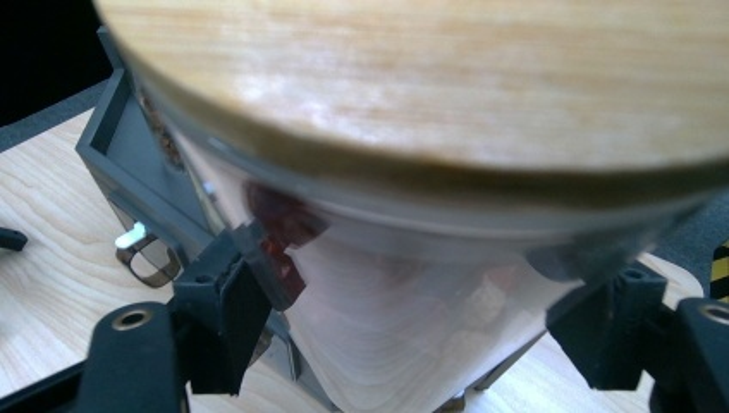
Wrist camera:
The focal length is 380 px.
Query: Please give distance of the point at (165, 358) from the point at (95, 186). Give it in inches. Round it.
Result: 19 in
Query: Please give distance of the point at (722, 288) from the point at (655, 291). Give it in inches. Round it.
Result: 57 in
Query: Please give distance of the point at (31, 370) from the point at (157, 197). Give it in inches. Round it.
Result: 8 in
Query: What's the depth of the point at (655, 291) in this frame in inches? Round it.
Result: 3 in
